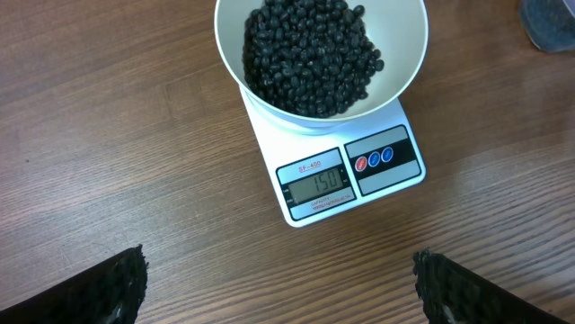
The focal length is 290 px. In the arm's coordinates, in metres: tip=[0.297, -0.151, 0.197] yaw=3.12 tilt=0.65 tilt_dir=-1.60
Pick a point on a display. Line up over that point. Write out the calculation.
Display: pixel (310, 188)
Spot straight below the gripper: (285, 235)
Error right in the image: about 0.024 m
Error up in the image: about 0.047 m
Image right, in the arm's axes = (cos(yaw), sin(yaw)) = (cos(3.12), sin(3.12)) = (-1.000, 0.022)
Image up, in the arm's axes = (-sin(yaw), cos(yaw)) = (-0.022, -1.000)
Move = error right * image right + error up * image up = 0.024 * (-1.000, 0.022) + 0.047 * (-0.022, -1.000) = (-0.025, -0.046) m
Target = tip + move = (0.297, -0.151) + (-0.025, -0.046) = (0.272, -0.197) m
Distance to move = sqrt((-0.025)^2 + (-0.046)^2) = 0.052 m
Lined up before moving (within 0.02 m)? 0.052 >= 0.02, so no
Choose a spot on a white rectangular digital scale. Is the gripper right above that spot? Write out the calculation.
White rectangular digital scale: pixel (338, 167)
Spot straight below the gripper: (285, 235)
Error right in the image: about 0.052 m
Error up in the image: about 0.067 m
Image right, in the arm's axes = (cos(yaw), sin(yaw)) = (cos(3.12), sin(3.12)) = (-1.000, 0.022)
Image up, in the arm's axes = (-sin(yaw), cos(yaw)) = (-0.022, -1.000)
Move = error right * image right + error up * image up = 0.052 * (-1.000, 0.022) + 0.067 * (-0.022, -1.000) = (-0.053, -0.066) m
Target = tip + move = (0.297, -0.151) + (-0.053, -0.066) = (0.244, -0.217) m
Distance to move = sqrt((-0.053)^2 + (-0.066)^2) = 0.085 m
Lined up (within 0.02 m)? 0.085 >= 0.02, so no
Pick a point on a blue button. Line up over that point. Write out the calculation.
Blue button: pixel (388, 152)
Spot straight below the gripper: (285, 235)
Error right in the image: about 0.103 m
Error up in the image: about 0.083 m
Image right, in the arm's axes = (cos(yaw), sin(yaw)) = (cos(3.12), sin(3.12)) = (-1.000, 0.022)
Image up, in the arm's axes = (-sin(yaw), cos(yaw)) = (-0.022, -1.000)
Move = error right * image right + error up * image up = 0.103 * (-1.000, 0.022) + 0.083 * (-0.022, -1.000) = (-0.105, -0.081) m
Target = tip + move = (0.297, -0.151) + (-0.105, -0.081) = (0.192, -0.232) m
Distance to move = sqrt((-0.105)^2 + (-0.081)^2) = 0.133 m
Lined up before moving (within 0.02 m)? 0.133 >= 0.02, so no
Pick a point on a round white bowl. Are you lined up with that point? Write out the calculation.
Round white bowl: pixel (393, 17)
Spot straight below the gripper: (285, 235)
Error right in the image: about 0.096 m
Error up in the image: about 0.195 m
Image right, in the arm's axes = (cos(yaw), sin(yaw)) = (cos(3.12), sin(3.12)) = (-1.000, 0.022)
Image up, in the arm's axes = (-sin(yaw), cos(yaw)) = (-0.022, -1.000)
Move = error right * image right + error up * image up = 0.096 * (-1.000, 0.022) + 0.195 * (-0.022, -1.000) = (-0.100, -0.193) m
Target = tip + move = (0.297, -0.151) + (-0.100, -0.193) = (0.197, -0.344) m
Distance to move = sqrt((-0.100)^2 + (-0.193)^2) = 0.217 m
Lined up (within 0.02 m)? 0.217 >= 0.02, so no
